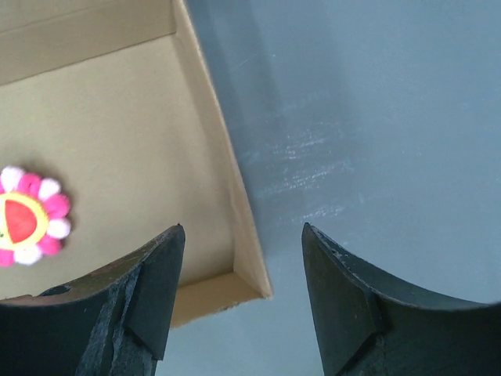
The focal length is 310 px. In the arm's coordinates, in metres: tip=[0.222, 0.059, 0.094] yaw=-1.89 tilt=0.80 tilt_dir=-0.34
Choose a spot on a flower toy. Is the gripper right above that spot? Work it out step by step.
Flower toy: at (34, 207)
Going straight down, the gripper lands at: (242, 224)
Error right in the image ≈ -0.143 m
Error up in the image ≈ 0.004 m
Image right, in the arm's axes = (cos(yaw), sin(yaw)) = (cos(-1.89), sin(-1.89)) = (-0.314, -0.949)
Image up, in the arm's axes = (-sin(yaw), cos(yaw)) = (0.949, -0.314)
Move = error right × image right + error up × image up = -0.143 × (-0.314, -0.949) + 0.004 × (0.949, -0.314) = (0.049, 0.134) m
Target = tip + move = (0.222, 0.059) + (0.049, 0.134) = (0.271, 0.193) m
Length of the move = √(0.049² + 0.134²) = 0.143 m
Lined up (within 0.02 m)? 0.143 ≥ 0.02, so no
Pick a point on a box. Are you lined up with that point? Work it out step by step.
Box: at (110, 110)
Going straight down, the gripper lands at: (242, 224)
Error right in the image ≈ -0.095 m
Error up in the image ≈ 0.073 m
Image right, in the arm's axes = (cos(yaw), sin(yaw)) = (cos(-1.89), sin(-1.89)) = (-0.314, -0.949)
Image up, in the arm's axes = (-sin(yaw), cos(yaw)) = (0.949, -0.314)
Move = error right × image right + error up × image up = -0.095 × (-0.314, -0.949) + 0.073 × (0.949, -0.314) = (0.099, 0.067) m
Target = tip + move = (0.222, 0.059) + (0.099, 0.067) = (0.321, 0.126) m
Length of the move = √(0.099² + 0.067²) = 0.120 m
Lined up (within 0.02 m)? 0.120 ≥ 0.02, so no
